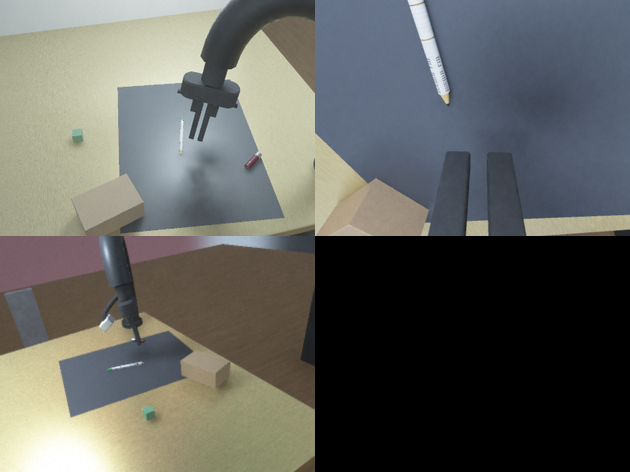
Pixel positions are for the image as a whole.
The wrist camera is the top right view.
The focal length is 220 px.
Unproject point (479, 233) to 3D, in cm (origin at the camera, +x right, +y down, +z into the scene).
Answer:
(0.9, 15.3, 29.0)

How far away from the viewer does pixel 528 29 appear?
120 mm

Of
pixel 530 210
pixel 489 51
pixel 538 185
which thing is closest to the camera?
pixel 489 51

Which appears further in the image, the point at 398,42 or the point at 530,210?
the point at 530,210

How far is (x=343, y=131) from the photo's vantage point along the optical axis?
0.199 meters

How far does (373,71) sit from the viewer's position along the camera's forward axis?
0.503 ft

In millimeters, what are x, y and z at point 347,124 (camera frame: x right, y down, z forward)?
(-109, 6, 192)

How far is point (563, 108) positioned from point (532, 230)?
184mm

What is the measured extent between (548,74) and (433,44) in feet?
0.234

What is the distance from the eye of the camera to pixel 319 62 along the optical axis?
6.10 inches

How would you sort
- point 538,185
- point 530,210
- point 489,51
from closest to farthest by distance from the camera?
1. point 489,51
2. point 538,185
3. point 530,210

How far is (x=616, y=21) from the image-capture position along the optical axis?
0.366 ft

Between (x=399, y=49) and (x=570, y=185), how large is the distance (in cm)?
18.1

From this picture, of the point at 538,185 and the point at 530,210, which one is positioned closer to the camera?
the point at 538,185

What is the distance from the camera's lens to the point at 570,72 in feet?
0.434

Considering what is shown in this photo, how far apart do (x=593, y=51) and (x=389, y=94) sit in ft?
0.450

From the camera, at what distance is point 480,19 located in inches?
4.75

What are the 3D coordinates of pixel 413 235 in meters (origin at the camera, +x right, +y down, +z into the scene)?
(-0.064, 0.127, 0.237)

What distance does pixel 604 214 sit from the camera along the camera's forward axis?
21.9 centimetres

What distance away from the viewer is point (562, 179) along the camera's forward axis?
19.5 cm

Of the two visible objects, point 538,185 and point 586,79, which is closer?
point 586,79

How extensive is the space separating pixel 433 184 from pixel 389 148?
0.061 m

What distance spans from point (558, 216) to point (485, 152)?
120mm
